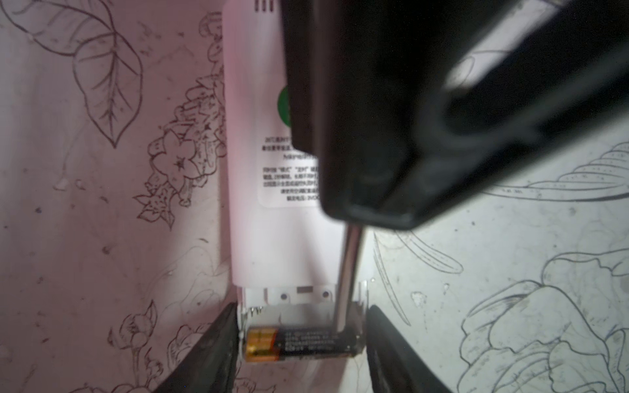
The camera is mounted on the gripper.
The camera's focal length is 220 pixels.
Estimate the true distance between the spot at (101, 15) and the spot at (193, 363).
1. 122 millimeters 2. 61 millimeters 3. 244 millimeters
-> 1
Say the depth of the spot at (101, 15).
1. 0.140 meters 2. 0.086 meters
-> 2
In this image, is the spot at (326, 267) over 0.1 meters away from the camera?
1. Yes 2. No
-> 2
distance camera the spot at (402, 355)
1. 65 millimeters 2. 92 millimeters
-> 1
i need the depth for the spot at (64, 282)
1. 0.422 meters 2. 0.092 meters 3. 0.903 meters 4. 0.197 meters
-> 2
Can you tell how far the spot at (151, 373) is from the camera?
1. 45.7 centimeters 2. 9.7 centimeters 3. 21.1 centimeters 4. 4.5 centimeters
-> 2
